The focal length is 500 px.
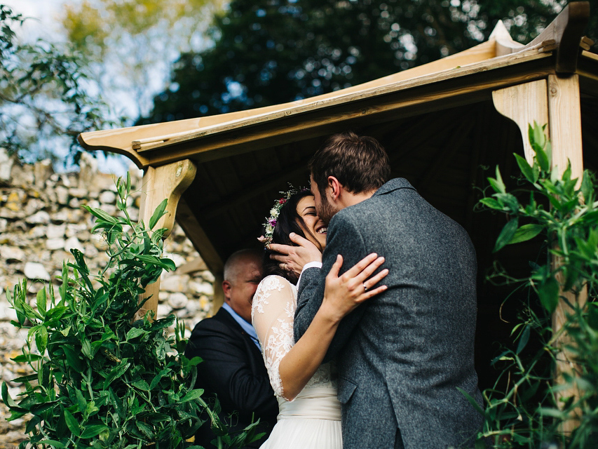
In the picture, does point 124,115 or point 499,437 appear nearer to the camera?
point 499,437

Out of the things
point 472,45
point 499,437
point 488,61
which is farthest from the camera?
point 472,45

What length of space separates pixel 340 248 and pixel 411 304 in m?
0.33

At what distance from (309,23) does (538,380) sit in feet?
37.4

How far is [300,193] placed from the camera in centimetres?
266

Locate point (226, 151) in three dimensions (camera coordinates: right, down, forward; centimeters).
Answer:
(-38, -39, 264)

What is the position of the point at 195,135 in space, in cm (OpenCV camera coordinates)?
(-53, -46, 255)

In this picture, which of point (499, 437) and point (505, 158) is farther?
point (505, 158)

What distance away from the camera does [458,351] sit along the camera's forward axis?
1836mm

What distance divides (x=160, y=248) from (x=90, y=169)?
15.6 ft

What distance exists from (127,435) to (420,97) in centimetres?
198

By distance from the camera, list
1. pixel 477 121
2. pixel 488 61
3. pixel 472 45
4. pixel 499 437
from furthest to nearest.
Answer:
1. pixel 472 45
2. pixel 477 121
3. pixel 488 61
4. pixel 499 437

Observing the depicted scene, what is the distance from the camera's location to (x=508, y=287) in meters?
4.26

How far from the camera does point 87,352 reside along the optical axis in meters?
2.11

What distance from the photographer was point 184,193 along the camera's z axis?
3473 millimetres

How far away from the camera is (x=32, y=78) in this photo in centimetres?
462

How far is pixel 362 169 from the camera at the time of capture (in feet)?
6.95

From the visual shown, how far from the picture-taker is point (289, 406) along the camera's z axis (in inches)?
87.4

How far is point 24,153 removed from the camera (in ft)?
19.9

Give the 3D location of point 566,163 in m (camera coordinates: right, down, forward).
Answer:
(1.03, -0.23, 1.93)

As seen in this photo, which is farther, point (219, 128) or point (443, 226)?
point (219, 128)

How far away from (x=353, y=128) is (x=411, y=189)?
614mm

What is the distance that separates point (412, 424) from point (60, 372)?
1.51 m
